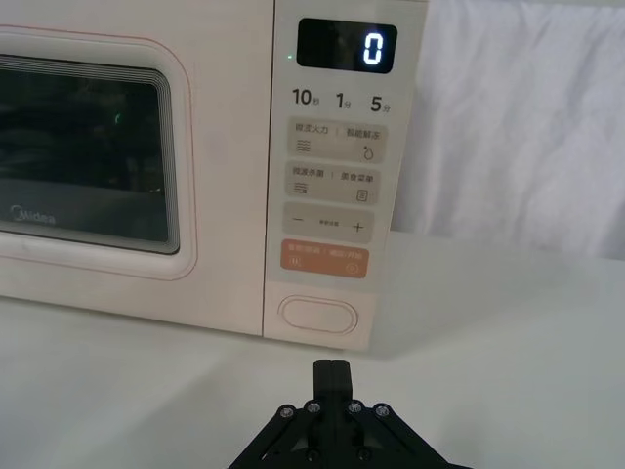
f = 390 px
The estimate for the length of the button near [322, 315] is 5.7 cm.
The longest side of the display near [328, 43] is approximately 5.1 cm.
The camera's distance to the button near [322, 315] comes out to 27.9 cm.
